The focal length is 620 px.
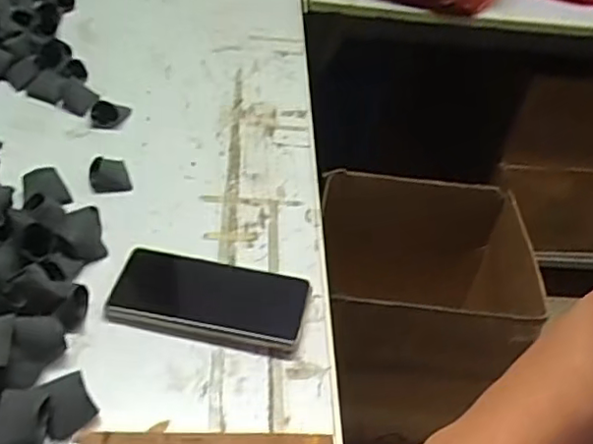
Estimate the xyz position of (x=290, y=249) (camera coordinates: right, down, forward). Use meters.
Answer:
(-0.006, 0.026, 0.595)

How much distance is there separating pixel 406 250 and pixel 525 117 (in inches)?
13.80

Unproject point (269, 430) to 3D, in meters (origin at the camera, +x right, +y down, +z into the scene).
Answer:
(-0.020, 0.154, 0.455)

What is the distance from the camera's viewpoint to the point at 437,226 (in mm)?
1252

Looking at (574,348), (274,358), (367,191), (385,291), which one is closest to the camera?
(574,348)

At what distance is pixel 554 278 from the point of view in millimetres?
1491

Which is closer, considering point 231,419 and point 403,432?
point 231,419

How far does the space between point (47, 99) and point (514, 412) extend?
24.59 inches

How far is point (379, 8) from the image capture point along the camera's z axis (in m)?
1.01

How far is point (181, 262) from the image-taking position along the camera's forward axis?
0.56 metres

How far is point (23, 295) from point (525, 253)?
113.4cm

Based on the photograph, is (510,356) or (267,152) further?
(510,356)

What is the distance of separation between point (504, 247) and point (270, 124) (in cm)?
77.3

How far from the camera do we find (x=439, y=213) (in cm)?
123.6

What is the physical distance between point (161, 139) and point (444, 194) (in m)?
0.68

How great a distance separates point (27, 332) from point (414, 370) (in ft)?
2.45

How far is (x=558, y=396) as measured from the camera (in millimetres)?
304

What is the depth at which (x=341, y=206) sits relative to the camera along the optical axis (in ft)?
3.88

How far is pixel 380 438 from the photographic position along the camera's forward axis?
1209 mm

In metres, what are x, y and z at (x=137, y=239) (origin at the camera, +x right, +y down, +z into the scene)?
(-0.149, 0.016, 0.578)

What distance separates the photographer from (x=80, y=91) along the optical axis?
718 mm

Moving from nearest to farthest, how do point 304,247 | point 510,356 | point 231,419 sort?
point 231,419, point 304,247, point 510,356

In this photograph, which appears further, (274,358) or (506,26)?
(506,26)
